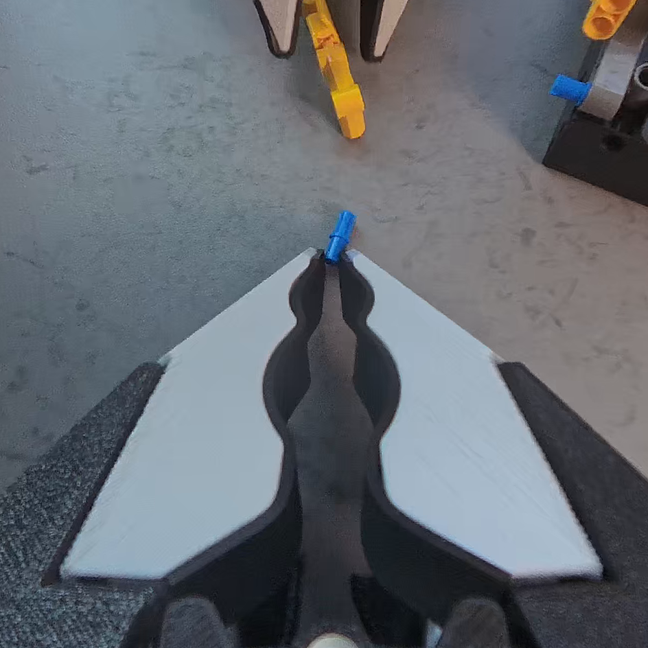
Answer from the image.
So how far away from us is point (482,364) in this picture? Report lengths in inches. Around 3.7 in
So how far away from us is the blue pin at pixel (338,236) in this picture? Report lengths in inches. Around 6.0 in
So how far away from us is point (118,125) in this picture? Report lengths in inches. Around 6.6 in
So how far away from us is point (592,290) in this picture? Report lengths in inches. Around 6.0 in
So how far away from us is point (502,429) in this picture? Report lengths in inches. Around 3.2 in
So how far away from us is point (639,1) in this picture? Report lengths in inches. Around 5.0 in
